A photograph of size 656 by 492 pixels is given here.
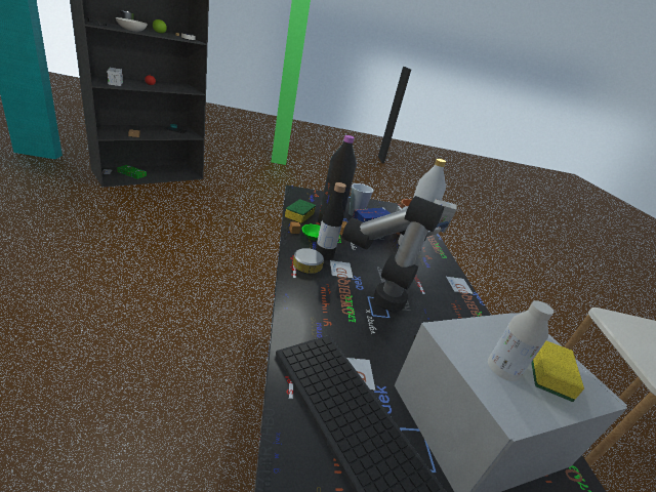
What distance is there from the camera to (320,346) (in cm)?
77.4

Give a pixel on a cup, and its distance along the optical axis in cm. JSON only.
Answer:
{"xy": [359, 197], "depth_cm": 134.9}

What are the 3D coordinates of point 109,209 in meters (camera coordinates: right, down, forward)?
(-1.339, -0.223, 2.243)

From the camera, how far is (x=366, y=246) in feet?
3.262

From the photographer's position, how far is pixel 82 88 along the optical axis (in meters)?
2.334

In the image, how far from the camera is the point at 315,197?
1486mm

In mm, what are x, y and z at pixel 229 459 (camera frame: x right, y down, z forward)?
(-309, 668, 1145)

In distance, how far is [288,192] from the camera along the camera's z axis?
1475 mm

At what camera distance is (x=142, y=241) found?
2.034m

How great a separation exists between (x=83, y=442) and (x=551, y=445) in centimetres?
124.2

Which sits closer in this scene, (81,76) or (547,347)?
(547,347)

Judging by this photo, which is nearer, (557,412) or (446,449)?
(557,412)

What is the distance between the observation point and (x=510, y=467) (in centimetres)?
54.7

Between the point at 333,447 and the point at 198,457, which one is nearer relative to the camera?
the point at 333,447

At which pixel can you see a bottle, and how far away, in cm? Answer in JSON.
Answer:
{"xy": [521, 341], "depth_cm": 54.6}

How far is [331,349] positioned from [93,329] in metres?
1.173

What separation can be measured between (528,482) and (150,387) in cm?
118.5

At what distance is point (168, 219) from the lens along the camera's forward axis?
228.1 centimetres

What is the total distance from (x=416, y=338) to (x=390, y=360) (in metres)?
0.153
